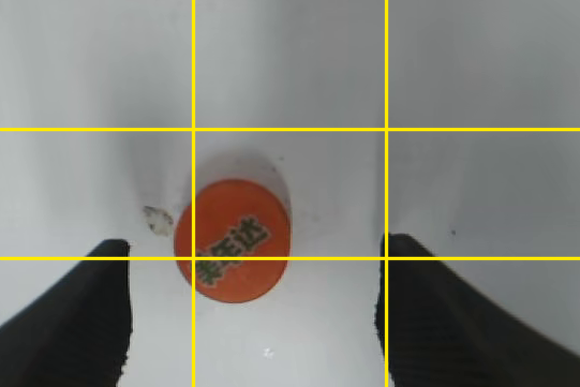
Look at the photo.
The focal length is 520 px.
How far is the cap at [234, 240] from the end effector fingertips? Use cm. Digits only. 1.1
